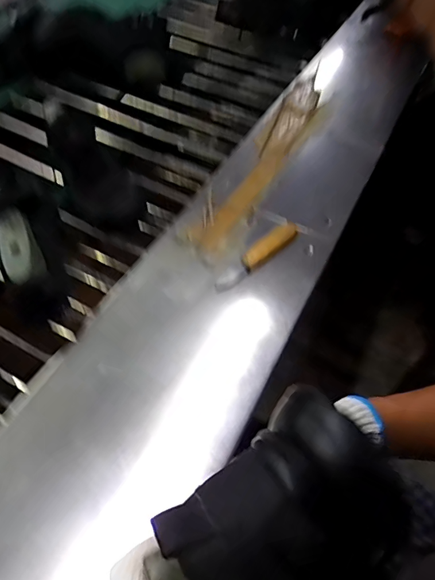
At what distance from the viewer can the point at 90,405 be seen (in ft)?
1.568

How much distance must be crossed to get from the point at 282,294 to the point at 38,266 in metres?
0.324

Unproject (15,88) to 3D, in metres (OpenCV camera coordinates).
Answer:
(-0.419, -0.419, 0.875)

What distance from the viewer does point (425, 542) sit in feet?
1.649

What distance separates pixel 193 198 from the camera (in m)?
0.700

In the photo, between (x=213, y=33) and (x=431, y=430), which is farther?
(x=213, y=33)

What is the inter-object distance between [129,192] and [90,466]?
436mm

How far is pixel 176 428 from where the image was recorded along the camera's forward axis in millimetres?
465

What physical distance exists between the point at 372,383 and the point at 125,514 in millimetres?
1071

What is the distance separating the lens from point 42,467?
45.0cm

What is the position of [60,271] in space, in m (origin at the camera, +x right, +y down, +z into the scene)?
(-0.213, -0.024, 0.570)

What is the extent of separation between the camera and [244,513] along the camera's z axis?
0.231 m

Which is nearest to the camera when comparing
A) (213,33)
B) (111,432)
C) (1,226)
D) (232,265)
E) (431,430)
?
(431,430)

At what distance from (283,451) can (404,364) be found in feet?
4.152

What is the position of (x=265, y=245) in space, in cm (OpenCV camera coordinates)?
(7.1, -6.5, 61.3)

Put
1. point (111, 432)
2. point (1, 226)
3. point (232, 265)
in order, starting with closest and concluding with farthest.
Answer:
point (111, 432) → point (1, 226) → point (232, 265)

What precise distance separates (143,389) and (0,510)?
183 millimetres

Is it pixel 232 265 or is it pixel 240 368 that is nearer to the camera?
pixel 240 368

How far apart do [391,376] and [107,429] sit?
3.692ft

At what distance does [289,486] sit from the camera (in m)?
0.232

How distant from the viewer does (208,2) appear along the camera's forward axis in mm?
1101

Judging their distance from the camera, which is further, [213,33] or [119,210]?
[213,33]

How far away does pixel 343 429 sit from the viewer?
0.758 feet
